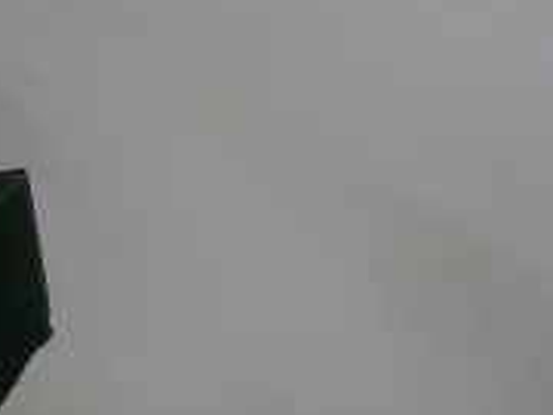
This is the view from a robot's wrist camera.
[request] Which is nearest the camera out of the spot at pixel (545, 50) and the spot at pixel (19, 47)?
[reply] The nearer one is the spot at pixel (545, 50).
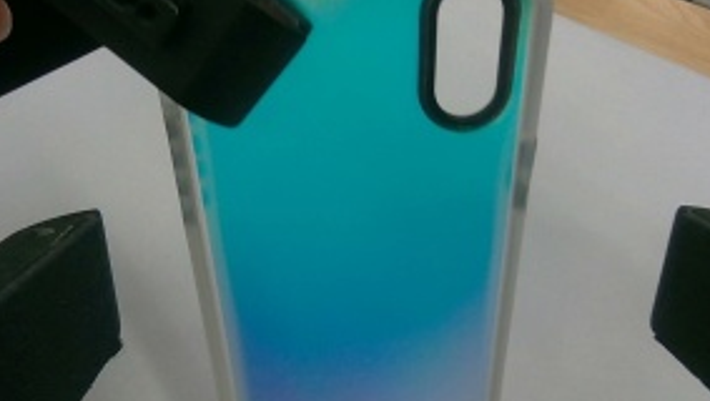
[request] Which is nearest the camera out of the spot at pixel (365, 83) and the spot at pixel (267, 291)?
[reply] The nearer one is the spot at pixel (365, 83).
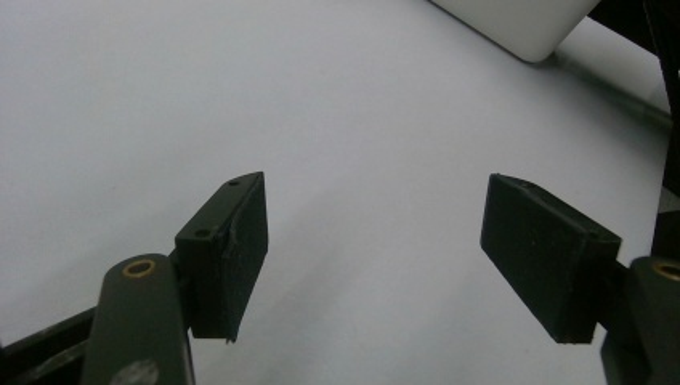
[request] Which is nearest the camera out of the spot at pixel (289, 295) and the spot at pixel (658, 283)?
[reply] The nearer one is the spot at pixel (658, 283).
